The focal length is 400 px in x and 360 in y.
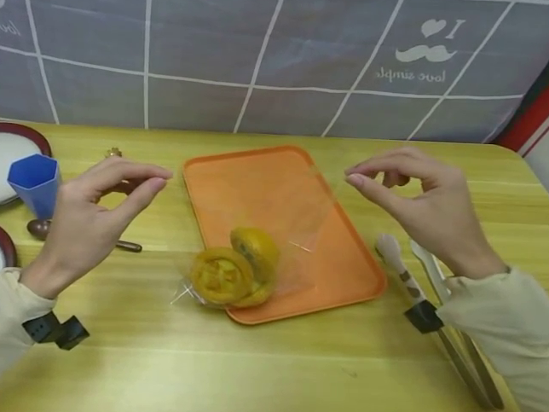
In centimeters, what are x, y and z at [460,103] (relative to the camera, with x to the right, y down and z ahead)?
(29.6, -18.7, 71.0)

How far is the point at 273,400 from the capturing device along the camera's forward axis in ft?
1.46

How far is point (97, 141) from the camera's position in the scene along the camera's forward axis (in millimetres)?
634

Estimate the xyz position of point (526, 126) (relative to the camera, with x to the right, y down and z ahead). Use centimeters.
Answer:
(43.5, -15.9, 79.3)

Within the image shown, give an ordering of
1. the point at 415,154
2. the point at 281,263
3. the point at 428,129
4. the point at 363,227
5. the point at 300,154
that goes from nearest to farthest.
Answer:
1. the point at 415,154
2. the point at 281,263
3. the point at 363,227
4. the point at 300,154
5. the point at 428,129

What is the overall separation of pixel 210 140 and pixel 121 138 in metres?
0.16

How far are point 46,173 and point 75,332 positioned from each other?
23.7 cm

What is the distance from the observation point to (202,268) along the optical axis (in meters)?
0.46

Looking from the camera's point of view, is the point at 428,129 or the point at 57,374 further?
the point at 428,129

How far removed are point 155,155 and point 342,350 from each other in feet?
1.35

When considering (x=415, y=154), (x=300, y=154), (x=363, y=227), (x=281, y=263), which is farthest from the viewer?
(x=300, y=154)

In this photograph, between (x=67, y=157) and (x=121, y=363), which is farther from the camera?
(x=67, y=157)

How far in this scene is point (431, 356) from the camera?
521mm

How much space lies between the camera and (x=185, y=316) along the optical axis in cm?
48.2

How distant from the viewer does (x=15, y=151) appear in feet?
1.82

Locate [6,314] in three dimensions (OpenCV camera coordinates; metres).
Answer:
(-0.202, 0.093, 0.276)

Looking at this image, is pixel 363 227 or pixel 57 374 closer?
pixel 57 374

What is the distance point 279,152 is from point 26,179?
397mm

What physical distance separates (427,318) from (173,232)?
322mm

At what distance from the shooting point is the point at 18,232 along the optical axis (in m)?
0.47

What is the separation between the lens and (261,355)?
47.3 centimetres

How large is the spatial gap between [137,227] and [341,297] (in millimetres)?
292

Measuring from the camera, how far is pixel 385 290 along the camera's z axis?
0.56 m
